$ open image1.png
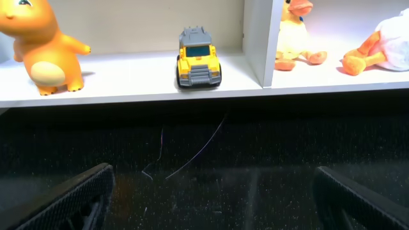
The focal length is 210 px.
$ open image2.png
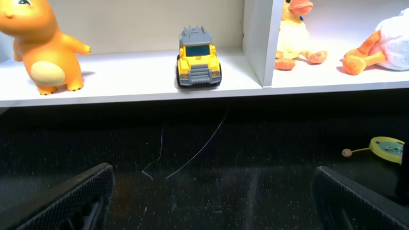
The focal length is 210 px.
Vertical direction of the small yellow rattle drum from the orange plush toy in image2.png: down
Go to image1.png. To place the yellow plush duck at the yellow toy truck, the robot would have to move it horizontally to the left in the image.
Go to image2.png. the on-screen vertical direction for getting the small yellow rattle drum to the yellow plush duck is up
